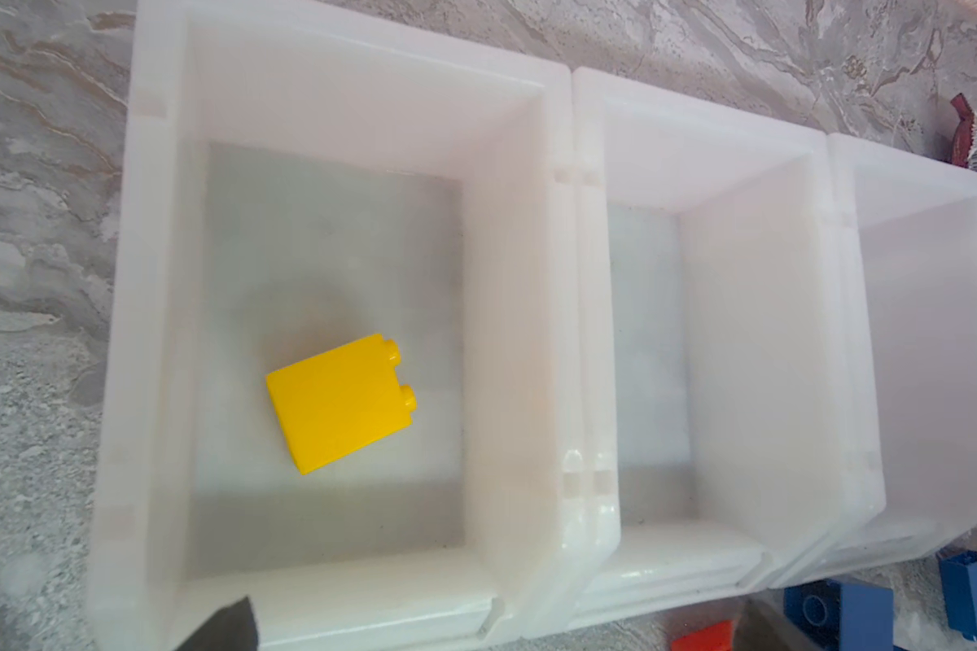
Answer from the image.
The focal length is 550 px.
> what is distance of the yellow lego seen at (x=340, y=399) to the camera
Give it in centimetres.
approx. 18.0 cm
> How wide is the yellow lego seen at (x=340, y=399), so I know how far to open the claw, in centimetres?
approx. 3.9 cm
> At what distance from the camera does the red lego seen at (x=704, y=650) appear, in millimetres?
approx. 241 mm
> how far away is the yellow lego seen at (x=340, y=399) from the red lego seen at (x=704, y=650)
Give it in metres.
approx. 0.191 m
